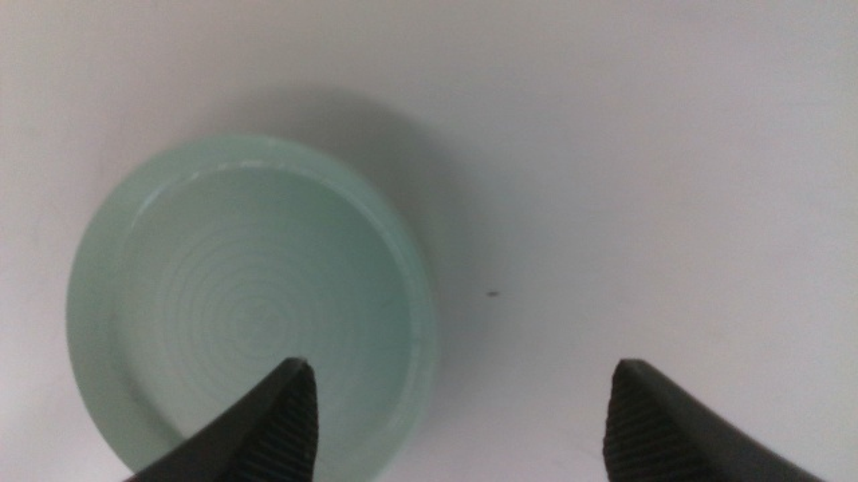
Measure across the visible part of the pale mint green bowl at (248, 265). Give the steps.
True size ≈ 18.4 cm
Opposite edges: (69, 295), (433, 317)
Size in pixels = √((433 - 69)² + (317 - 295)²) = 365 px
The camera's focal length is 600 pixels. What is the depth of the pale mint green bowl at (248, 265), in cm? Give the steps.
Depth = focal length · true size / size in pixels = 600 · 18.4 / 365 = 30.2 cm
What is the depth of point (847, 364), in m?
0.259
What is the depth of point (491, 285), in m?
0.283
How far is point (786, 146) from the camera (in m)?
0.257
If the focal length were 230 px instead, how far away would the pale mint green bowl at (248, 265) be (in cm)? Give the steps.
Depth = focal length · true size / size in pixels = 230 · 18.4 / 365 = 11.6 cm
